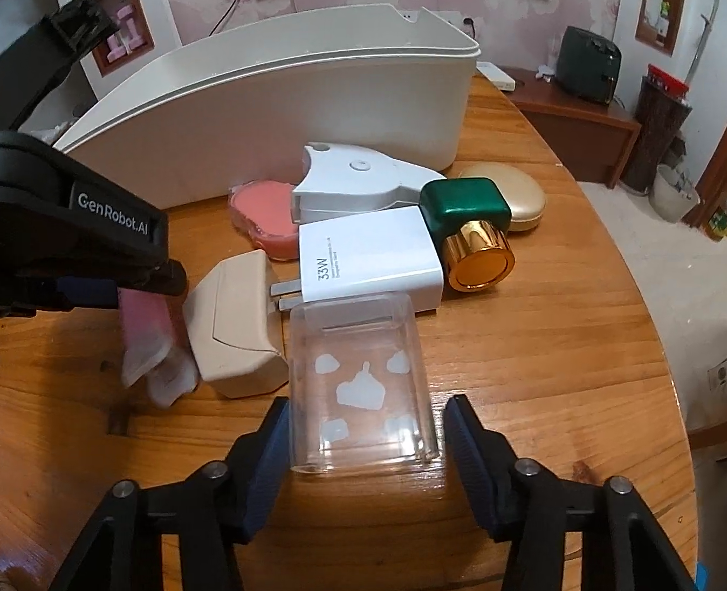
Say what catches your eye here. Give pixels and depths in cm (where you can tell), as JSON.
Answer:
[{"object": "gold oval case", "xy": [513, 195], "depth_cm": 16.2}, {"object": "clear plastic box", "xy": [362, 384]}, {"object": "gold cap", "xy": [469, 227], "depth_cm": 12.9}, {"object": "white charger", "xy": [367, 260], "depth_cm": 13.1}, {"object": "white gadget", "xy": [356, 184], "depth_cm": 14.8}, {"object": "beige case", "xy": [232, 330], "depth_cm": 12.2}]

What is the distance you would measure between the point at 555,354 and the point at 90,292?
22.9 cm

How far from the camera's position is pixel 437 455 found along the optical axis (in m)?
0.100

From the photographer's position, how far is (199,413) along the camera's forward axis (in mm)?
128

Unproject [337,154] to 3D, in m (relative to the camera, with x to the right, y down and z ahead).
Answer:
(-0.014, -0.074, 0.164)

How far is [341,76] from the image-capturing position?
0.446 ft

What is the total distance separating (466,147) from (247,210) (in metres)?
0.156

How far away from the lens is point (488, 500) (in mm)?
66

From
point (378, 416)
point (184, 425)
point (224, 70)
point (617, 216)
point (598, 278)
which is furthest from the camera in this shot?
point (617, 216)

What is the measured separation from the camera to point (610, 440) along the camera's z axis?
0.337ft

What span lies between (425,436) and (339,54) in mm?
164

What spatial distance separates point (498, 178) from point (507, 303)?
75 mm

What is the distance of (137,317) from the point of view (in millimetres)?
128

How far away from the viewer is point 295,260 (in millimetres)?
168

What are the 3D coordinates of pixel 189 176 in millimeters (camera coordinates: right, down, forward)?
(-111, -77, 182)

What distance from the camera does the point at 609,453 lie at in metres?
0.100

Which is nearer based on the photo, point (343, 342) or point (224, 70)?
point (343, 342)

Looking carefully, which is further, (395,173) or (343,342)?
(395,173)
